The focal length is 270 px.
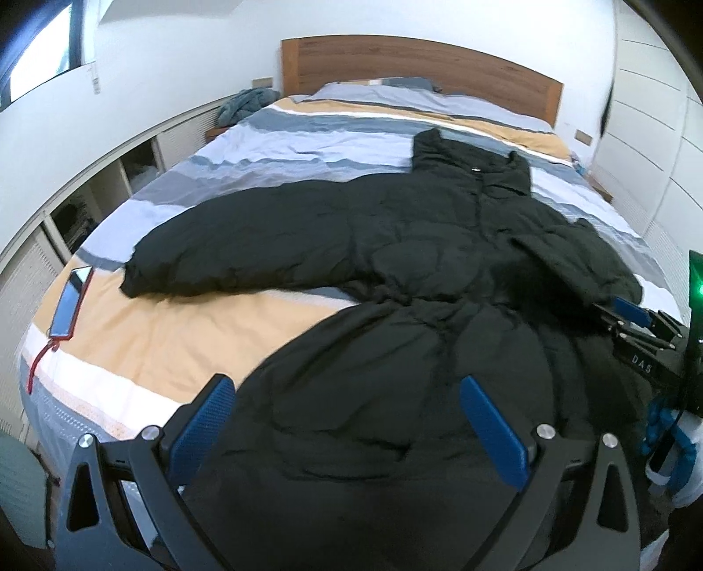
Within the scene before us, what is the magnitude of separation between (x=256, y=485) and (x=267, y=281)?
233 mm

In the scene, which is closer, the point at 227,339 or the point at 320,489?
the point at 320,489

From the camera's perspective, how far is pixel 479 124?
1075 millimetres

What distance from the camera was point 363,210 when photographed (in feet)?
1.282

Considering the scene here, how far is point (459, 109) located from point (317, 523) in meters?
1.652

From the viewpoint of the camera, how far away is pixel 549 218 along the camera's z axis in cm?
39.7

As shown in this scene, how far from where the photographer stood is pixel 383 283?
28.0 cm

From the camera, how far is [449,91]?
4.120 feet

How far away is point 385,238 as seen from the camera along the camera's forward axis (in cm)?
33.3

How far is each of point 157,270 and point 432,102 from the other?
59.94 inches

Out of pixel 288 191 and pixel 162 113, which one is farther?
pixel 162 113

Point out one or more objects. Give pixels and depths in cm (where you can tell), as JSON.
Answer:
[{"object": "wide bed", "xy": [184, 334], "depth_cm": 29.3}, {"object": "wooden headboard", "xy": [422, 66]}, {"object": "white wall", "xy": [175, 56]}]

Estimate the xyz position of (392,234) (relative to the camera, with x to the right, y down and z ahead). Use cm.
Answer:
(5.7, -7.9, 34.2)

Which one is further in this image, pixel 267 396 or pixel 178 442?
pixel 267 396

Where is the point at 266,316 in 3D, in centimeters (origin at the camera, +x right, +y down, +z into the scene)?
(-9.6, 2.4, 30.9)

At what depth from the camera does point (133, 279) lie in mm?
307

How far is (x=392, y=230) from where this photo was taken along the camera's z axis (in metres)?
0.352

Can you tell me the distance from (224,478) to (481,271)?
31.8cm
